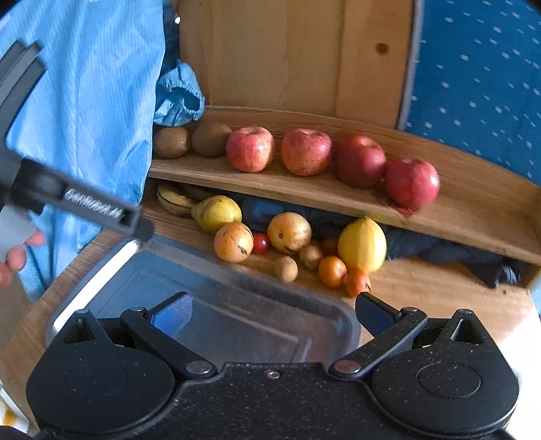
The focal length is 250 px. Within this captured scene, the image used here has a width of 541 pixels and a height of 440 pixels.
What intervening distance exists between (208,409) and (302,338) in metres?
0.20

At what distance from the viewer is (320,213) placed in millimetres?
301

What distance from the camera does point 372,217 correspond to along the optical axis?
27.7 cm

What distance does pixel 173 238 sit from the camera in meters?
0.33

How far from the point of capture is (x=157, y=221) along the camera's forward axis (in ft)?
1.16

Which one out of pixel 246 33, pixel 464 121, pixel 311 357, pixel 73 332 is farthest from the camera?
pixel 246 33

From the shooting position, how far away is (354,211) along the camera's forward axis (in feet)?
0.92

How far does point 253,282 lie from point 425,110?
12.44 inches

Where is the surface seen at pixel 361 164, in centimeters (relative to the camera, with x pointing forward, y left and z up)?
(27.6, -10.2, 8.0)

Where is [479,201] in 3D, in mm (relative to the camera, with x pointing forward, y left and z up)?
(295, -320, 50)

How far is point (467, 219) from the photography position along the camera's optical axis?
0.27 m

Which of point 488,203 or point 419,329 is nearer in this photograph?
point 419,329

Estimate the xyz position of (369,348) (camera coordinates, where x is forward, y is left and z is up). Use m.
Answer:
(0.064, -0.027, -0.033)

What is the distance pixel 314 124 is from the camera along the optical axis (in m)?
0.33

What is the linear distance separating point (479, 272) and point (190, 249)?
15.79 inches

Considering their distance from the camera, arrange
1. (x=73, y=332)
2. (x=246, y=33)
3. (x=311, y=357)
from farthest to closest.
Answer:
(x=246, y=33), (x=311, y=357), (x=73, y=332)

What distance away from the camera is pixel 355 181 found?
11.59 inches

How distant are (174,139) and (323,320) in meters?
0.32

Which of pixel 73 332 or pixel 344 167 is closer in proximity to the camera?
pixel 73 332

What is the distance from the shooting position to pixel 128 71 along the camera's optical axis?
26.7cm

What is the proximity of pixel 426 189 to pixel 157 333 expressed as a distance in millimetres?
285

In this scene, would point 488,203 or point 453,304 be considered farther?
point 488,203

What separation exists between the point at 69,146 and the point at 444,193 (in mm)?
517
